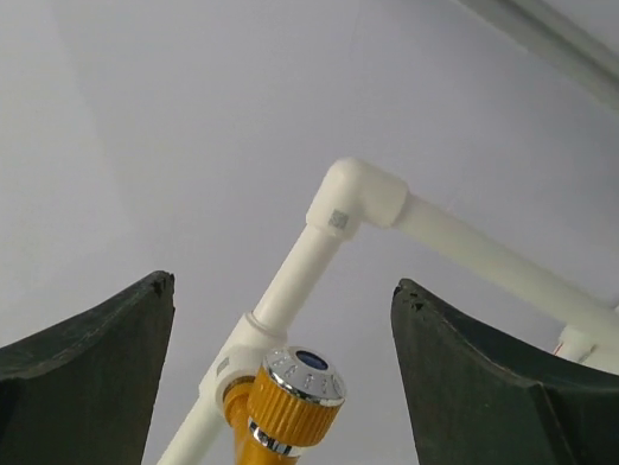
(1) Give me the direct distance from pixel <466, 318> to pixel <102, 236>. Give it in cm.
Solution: Roughly 53.6 centimetres.
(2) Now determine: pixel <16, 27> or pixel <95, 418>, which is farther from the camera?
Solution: Pixel <16, 27>.
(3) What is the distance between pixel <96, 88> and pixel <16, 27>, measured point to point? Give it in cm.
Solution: Roughly 9.6 centimetres.
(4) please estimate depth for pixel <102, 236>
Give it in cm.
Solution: Roughly 55.9 centimetres.
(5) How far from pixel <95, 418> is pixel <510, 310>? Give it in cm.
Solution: Roughly 55.7 centimetres.
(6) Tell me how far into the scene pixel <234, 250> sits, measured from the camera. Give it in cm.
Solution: Roughly 55.5 centimetres.
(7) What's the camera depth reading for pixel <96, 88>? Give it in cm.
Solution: Roughly 48.0 centimetres.
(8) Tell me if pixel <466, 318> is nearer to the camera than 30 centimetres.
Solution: Yes.
